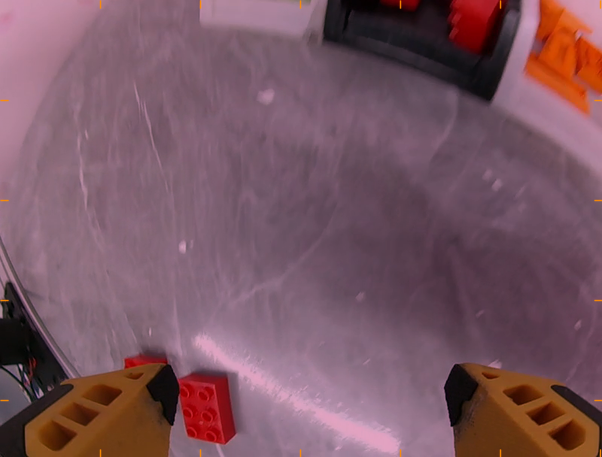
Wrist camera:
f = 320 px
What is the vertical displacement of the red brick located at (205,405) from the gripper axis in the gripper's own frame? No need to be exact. Down by 4 inches
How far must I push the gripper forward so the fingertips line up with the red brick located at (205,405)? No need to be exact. 2 inches
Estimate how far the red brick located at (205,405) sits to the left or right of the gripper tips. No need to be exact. Left by 3 inches
